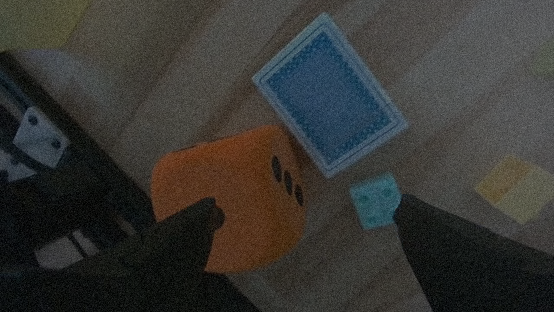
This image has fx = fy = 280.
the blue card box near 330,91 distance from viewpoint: 0.188m
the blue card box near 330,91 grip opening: 0.066m
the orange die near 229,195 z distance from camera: 0.156m
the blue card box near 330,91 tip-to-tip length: 0.092m
